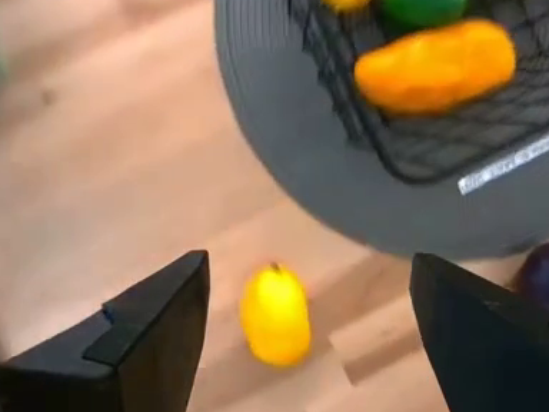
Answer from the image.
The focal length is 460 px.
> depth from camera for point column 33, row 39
324 mm.
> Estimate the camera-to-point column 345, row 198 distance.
349 mm.
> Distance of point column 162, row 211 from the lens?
338 mm.
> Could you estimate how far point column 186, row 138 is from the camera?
338 mm.
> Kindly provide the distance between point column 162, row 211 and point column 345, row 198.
136 mm.
